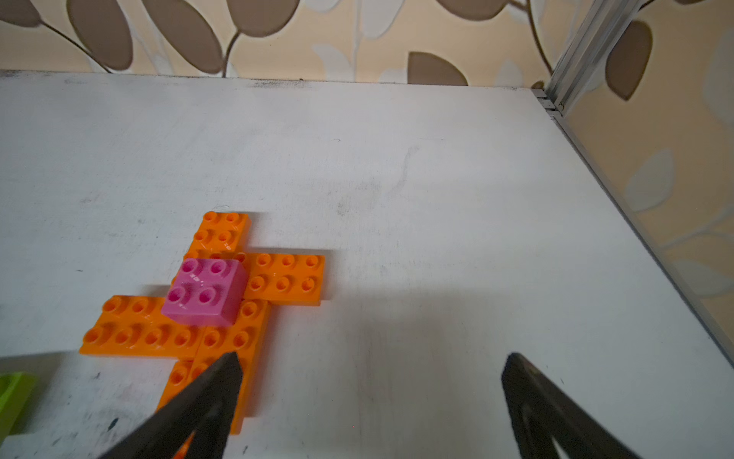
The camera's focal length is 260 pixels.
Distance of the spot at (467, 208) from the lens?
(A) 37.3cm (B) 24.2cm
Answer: B
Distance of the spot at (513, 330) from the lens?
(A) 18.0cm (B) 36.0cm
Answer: A
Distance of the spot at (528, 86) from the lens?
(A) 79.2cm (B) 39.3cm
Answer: B
